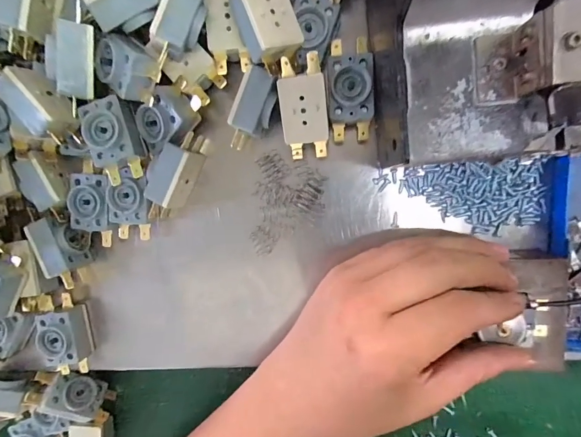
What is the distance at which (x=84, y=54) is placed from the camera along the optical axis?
190 millimetres

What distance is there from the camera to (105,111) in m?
0.20

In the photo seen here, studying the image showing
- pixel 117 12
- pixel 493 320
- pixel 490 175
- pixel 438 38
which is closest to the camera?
pixel 438 38

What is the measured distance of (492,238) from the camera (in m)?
0.22

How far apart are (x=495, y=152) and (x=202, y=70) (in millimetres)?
164

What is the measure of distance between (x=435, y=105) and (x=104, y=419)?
0.31m

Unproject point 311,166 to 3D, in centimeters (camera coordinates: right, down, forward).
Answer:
(1.3, -3.3, 23.0)

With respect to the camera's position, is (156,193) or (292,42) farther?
(156,193)

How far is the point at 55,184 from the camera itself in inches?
9.10

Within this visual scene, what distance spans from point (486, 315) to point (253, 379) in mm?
139

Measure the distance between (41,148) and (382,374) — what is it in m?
0.24

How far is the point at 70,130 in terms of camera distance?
21.6 centimetres

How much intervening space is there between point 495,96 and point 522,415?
0.24 m

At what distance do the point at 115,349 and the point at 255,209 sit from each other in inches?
5.89

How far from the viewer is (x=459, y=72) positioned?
0.14 m

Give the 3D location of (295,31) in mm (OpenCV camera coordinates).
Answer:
(3, -100, 194)

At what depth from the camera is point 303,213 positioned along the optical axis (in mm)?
222

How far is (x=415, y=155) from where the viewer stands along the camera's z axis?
14.7 centimetres

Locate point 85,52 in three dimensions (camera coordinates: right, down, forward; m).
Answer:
(-0.108, -0.087, 0.190)

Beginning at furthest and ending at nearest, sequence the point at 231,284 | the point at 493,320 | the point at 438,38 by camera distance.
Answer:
1. the point at 231,284
2. the point at 493,320
3. the point at 438,38

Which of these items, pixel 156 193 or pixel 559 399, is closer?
pixel 156 193

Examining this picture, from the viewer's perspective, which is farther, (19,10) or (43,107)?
(43,107)

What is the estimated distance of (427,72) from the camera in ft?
0.47
